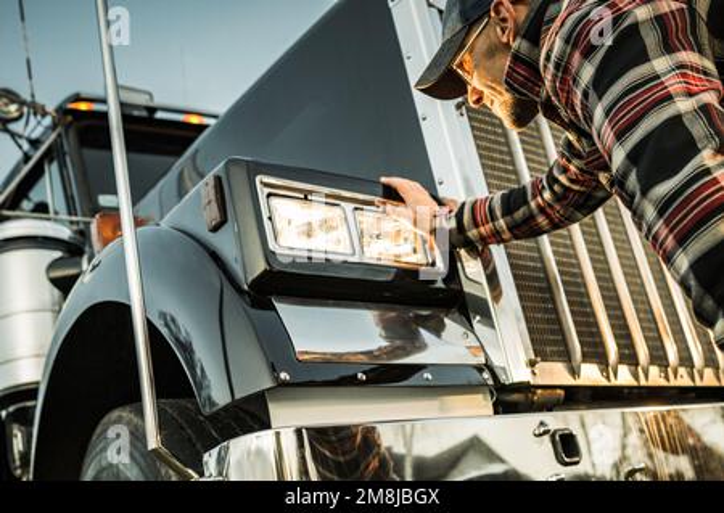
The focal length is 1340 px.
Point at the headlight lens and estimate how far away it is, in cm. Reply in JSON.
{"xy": [340, 227], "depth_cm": 263.2}
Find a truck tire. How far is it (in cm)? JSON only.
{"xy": [176, 436], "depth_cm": 278.3}
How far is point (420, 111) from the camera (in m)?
3.010
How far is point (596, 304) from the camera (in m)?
2.996
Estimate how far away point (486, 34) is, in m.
2.557
